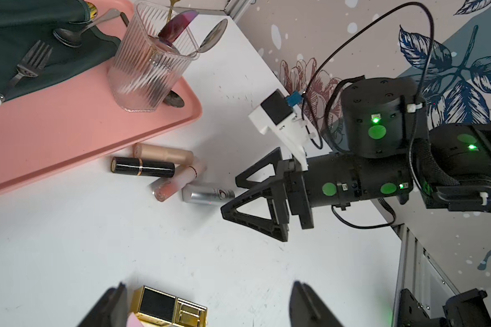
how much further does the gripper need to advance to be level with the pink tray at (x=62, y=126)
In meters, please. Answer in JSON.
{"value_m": 0.236}
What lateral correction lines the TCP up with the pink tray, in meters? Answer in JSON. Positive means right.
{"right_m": -0.170}
